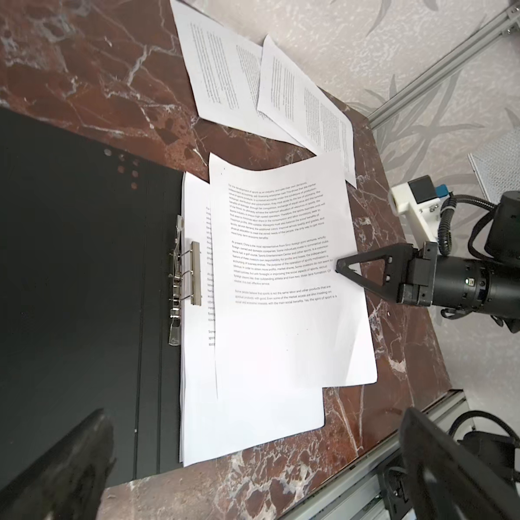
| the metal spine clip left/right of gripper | left |
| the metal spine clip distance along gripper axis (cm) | 22.9 |
